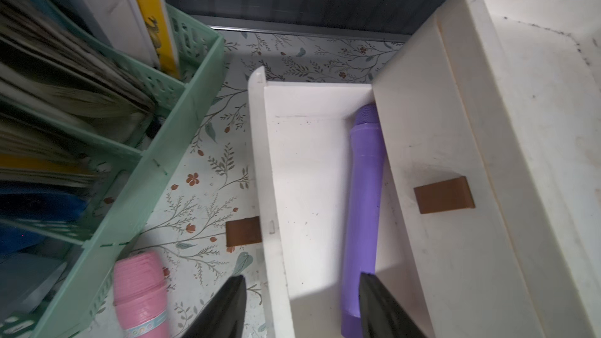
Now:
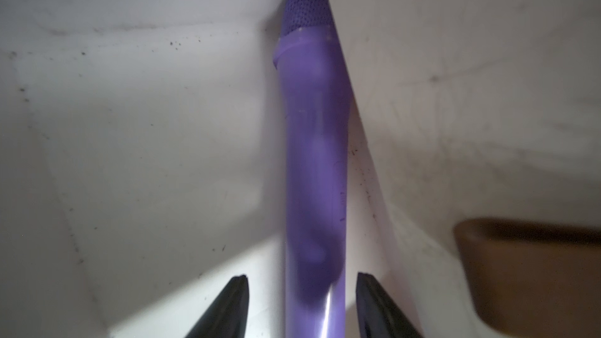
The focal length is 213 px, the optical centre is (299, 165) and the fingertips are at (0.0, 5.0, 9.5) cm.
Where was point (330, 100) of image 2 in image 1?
[375, 153]
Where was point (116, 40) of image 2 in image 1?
[291, 121]
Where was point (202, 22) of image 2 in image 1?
[322, 117]
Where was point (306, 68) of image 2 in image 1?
[366, 139]
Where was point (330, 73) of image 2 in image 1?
[377, 142]
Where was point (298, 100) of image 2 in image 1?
[360, 152]
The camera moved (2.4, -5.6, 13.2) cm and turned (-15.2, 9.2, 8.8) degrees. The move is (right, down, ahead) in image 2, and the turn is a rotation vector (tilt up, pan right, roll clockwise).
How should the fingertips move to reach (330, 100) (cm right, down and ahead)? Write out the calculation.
Match in image 1: (375, 153)
Lens distortion: small, but non-square pixels can throw off triangulation
Depth by eye ≈ 10.1 cm
Right of the camera ≈ 1.5 cm
Down from the camera ≈ -2.9 cm
Offset = (right, down, depth) - fingertips = (1.5, -2.9, 10.1) - (0.0, 5.0, 9.5) = (1.5, -7.9, 0.6) cm
Between the fingers? no
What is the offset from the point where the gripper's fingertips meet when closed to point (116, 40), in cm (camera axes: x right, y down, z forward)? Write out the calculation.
Match in image 1: (291, 121)
Lens distortion: small
Corrected for the turn = (291, 121) rotated by (15.2, -9.2, -8.8) degrees = (241, 60)
Shift in x = 241 - 116 = 125 px
Pixels from centre = 241 - 299 = -58 px
Depth = (focal length * move right - pixels from centre * move ahead) / shift = (213 * 2.4 - (-58) * 13.2) / 125 = (511.2 - (-765.6)) / 125 = 1276.8 / 125 = 10.2 cm
Right of the camera ≈ -8.8 cm
Down from the camera ≈ -5.7 cm
Offset = (right, down, depth) - fingertips = (-8.8, -5.7, 10.2) - (0.0, 5.0, 9.5) = (-8.8, -10.7, 0.7) cm
Between the fingers? no
